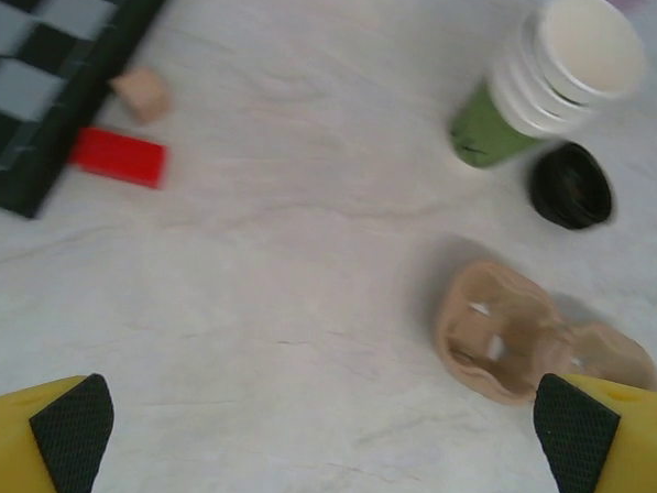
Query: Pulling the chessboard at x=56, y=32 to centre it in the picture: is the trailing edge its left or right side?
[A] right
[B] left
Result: B
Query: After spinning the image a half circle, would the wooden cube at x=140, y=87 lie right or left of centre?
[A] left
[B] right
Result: B
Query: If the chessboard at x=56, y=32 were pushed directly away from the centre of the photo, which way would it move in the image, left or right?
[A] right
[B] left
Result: B
